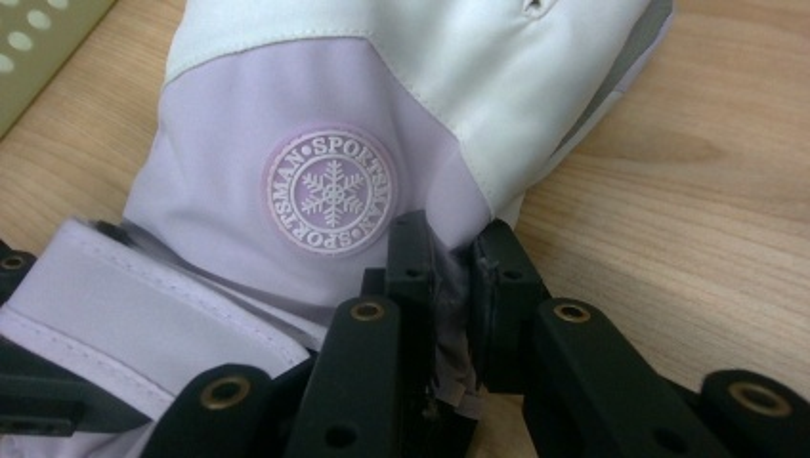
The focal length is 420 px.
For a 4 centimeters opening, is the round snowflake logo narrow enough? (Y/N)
Y

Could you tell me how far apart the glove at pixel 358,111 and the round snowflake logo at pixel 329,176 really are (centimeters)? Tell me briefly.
Looks like 1.5 centimeters.

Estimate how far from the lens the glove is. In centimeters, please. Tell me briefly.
About 8.6 centimeters from the camera.

